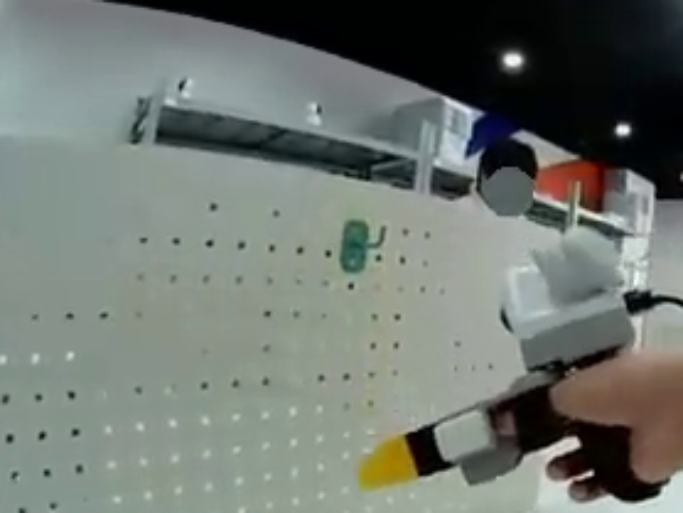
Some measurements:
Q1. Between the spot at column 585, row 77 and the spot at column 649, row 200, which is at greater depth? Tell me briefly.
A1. That's the spot at column 649, row 200.

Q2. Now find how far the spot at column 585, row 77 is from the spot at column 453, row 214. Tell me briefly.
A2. The distance is about 394.1 centimetres.

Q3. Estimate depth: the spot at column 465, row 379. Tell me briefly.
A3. 51.2 centimetres, roughly.

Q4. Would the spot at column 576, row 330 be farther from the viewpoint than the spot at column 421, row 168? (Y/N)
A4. N

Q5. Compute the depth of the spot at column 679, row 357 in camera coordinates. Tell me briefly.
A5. 21.4 centimetres or so.

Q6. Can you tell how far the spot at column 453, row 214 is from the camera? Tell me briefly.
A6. 50.3 centimetres or so.

